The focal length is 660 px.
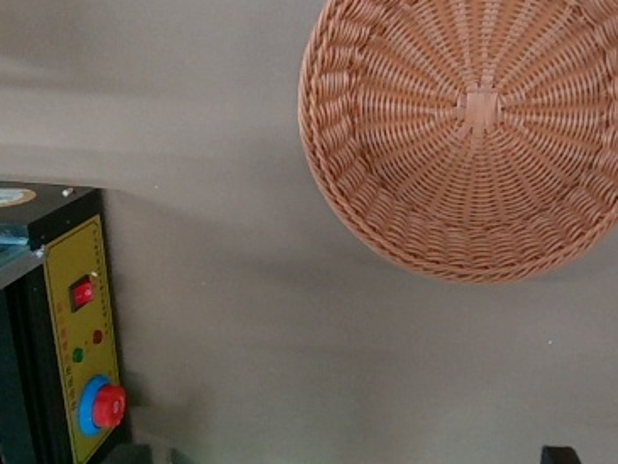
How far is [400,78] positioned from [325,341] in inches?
10.80

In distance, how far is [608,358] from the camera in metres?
0.611

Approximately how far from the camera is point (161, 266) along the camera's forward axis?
2.246ft

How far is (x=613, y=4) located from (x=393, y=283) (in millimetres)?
313

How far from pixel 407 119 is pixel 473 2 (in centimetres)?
11.0

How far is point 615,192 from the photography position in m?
0.515

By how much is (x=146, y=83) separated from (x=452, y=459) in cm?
48.8

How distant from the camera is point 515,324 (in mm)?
621

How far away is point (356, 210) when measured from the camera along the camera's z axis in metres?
0.565

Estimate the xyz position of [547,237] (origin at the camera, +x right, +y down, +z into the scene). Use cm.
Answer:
(20.7, 0.5, 54.9)

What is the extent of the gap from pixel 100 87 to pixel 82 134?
5.1 cm

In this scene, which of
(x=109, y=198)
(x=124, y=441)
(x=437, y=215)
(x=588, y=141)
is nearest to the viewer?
(x=588, y=141)

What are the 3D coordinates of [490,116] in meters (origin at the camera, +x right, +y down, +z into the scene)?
(0.156, -0.100, 0.550)

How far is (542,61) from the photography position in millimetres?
527

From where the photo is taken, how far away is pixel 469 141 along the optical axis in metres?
0.560

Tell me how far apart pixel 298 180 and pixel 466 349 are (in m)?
0.235

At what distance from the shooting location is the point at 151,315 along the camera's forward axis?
2.317 feet

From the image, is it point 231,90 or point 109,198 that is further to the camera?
point 109,198

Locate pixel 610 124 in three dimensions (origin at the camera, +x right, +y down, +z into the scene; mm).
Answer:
(253, -91, 524)

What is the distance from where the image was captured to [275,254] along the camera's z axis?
0.653 metres

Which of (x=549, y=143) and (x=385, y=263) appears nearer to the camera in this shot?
(x=549, y=143)

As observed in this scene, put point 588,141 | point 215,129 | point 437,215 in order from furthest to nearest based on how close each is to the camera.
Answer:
point 215,129, point 437,215, point 588,141
